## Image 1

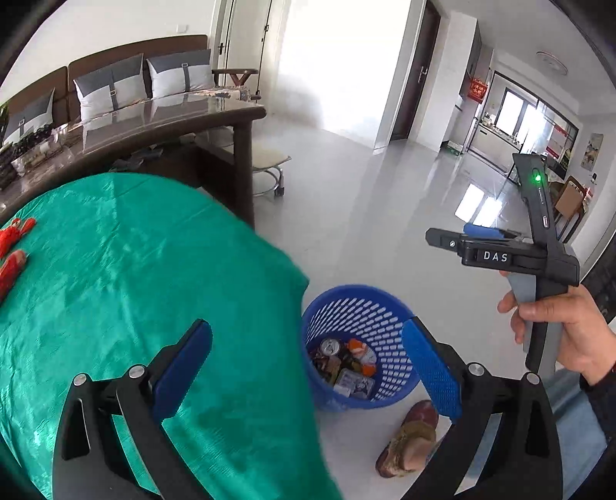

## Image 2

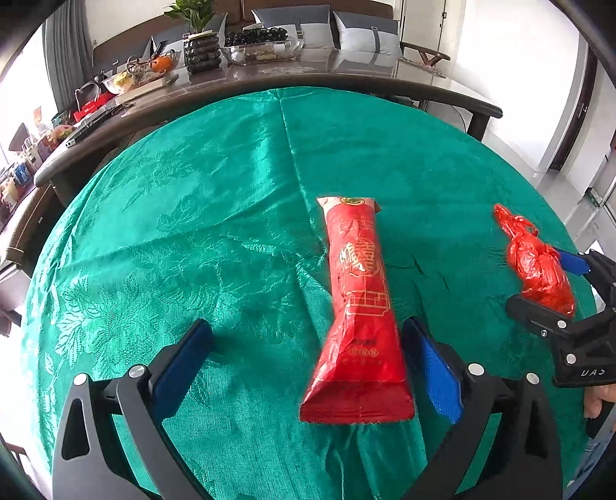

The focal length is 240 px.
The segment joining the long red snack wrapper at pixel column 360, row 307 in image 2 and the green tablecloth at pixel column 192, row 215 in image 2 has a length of 14 centimeters.
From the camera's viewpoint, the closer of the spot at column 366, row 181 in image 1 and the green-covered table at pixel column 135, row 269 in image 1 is the green-covered table at pixel column 135, row 269 in image 1.
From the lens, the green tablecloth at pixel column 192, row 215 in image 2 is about 16 centimeters away.
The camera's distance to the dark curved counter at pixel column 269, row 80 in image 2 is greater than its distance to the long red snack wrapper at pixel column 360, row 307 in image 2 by 24 centimeters.
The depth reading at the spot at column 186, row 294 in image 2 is 12 centimeters.
